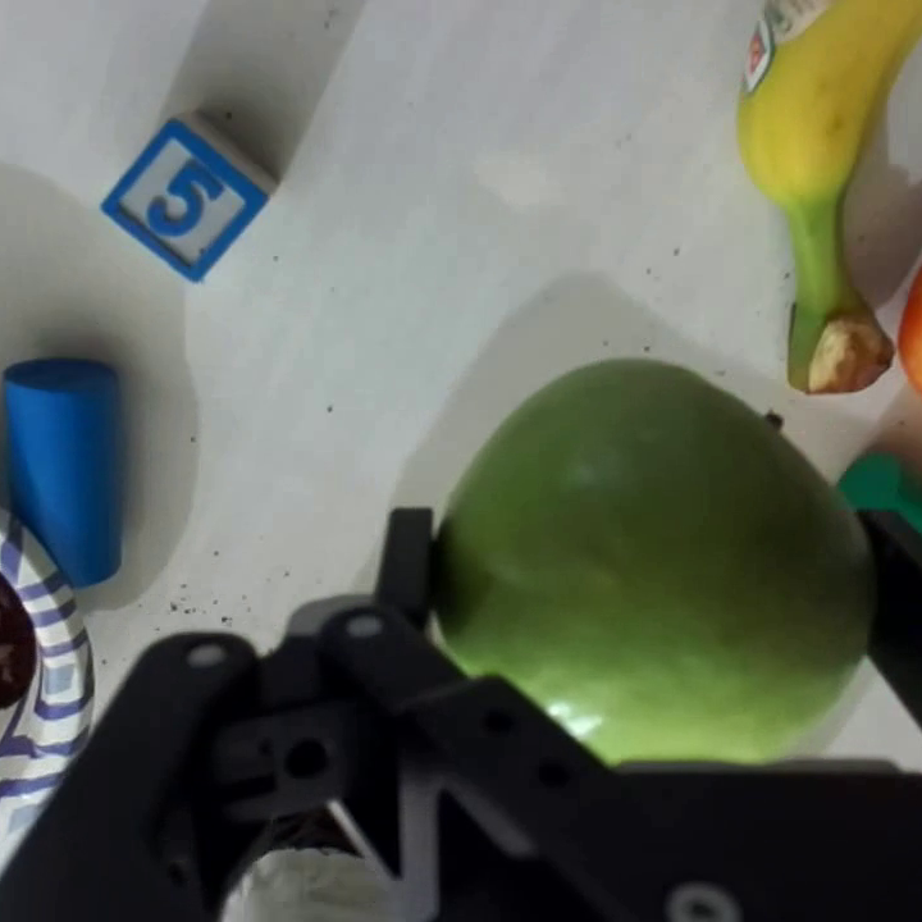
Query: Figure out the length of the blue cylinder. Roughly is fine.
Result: 6 cm
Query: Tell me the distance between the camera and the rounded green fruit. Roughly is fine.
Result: 14 cm
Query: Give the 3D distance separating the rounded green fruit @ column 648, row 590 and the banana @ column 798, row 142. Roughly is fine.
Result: 15 cm
